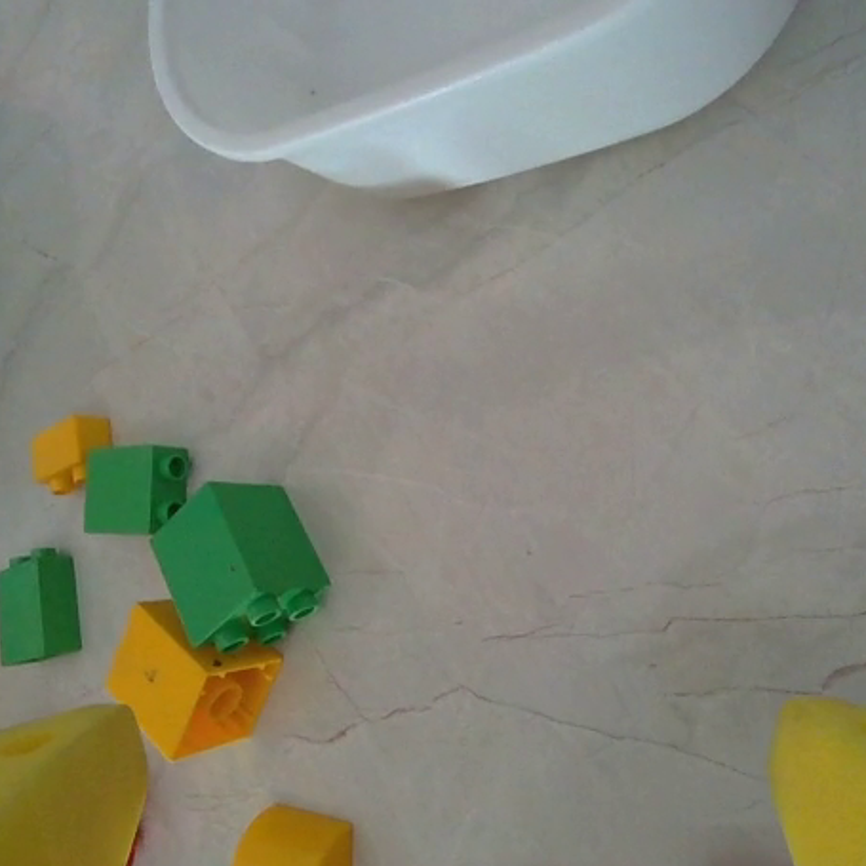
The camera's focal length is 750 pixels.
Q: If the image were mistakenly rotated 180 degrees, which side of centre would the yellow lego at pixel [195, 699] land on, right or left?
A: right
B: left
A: A
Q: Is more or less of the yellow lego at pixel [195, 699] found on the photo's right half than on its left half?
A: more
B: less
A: B
